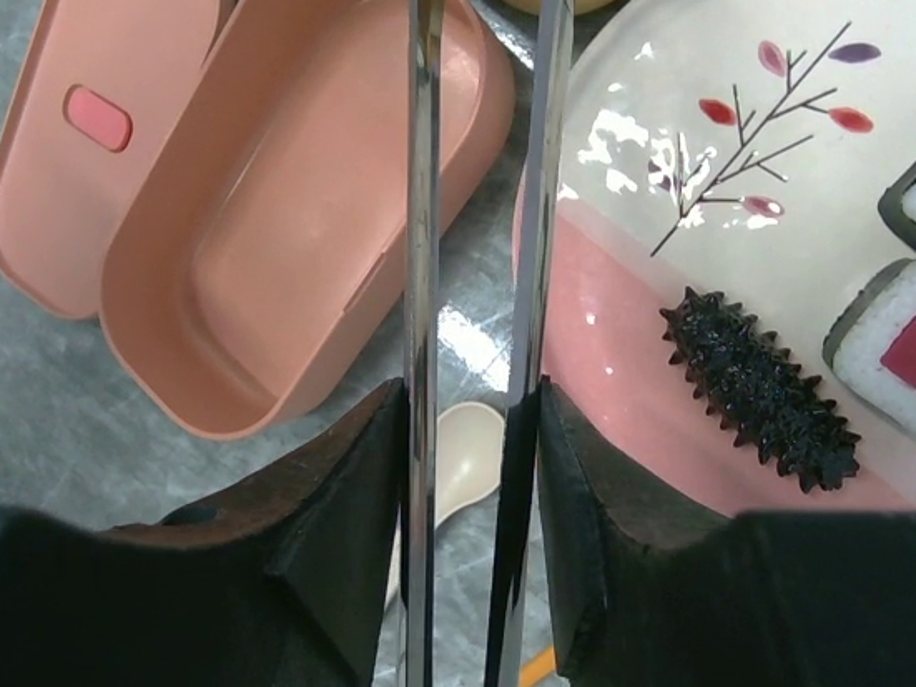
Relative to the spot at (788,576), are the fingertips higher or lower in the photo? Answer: Higher.
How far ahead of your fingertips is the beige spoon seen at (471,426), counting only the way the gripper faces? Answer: 4 cm.
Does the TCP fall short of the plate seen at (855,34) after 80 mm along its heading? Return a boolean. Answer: True
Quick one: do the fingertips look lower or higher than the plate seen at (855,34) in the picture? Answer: Lower.
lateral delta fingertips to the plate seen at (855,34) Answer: 12 cm right.
